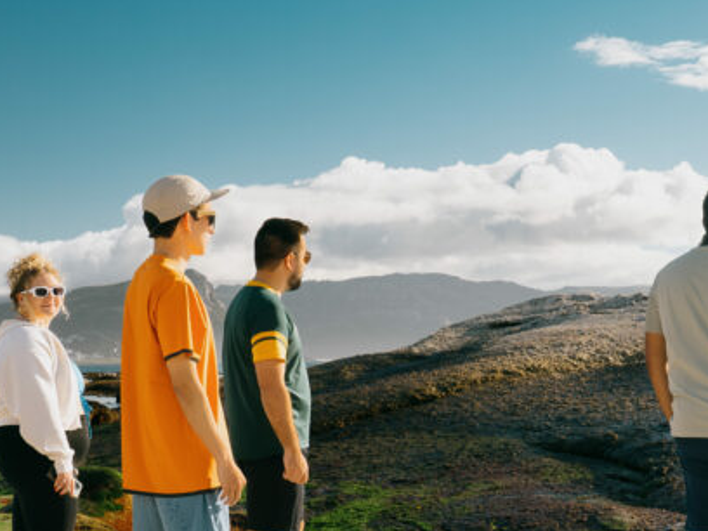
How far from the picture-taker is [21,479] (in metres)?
5.33

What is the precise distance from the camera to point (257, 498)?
5171 millimetres

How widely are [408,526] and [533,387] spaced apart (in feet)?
16.4

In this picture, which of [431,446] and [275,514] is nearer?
[275,514]

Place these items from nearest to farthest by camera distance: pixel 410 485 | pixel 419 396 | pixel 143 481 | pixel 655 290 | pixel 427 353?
pixel 143 481 → pixel 655 290 → pixel 410 485 → pixel 419 396 → pixel 427 353

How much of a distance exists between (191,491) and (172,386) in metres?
0.39

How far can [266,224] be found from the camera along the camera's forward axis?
17.4 feet

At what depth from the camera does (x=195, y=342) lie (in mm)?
4041

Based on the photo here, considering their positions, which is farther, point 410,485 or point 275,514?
point 410,485

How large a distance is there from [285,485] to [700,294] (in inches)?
82.5

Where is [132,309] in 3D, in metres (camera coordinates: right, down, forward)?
(-0.80, 0.17, 4.19)

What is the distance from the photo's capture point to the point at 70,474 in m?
5.25

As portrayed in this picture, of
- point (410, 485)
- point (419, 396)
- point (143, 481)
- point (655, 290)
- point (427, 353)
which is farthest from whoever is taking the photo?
point (427, 353)

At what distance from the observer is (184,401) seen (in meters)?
3.94

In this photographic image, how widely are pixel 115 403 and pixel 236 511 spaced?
16.9 metres

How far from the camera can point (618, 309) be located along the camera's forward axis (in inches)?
818

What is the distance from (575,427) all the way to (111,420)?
8.98m

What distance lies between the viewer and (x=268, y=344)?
4.85m

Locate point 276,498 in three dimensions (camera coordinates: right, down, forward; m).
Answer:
(-0.35, 1.08, 5.14)

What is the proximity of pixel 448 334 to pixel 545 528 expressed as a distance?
1328 cm

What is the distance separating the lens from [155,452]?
408cm

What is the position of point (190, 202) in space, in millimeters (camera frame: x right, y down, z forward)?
(-601, -233, 4276)

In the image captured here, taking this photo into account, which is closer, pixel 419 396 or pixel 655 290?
pixel 655 290
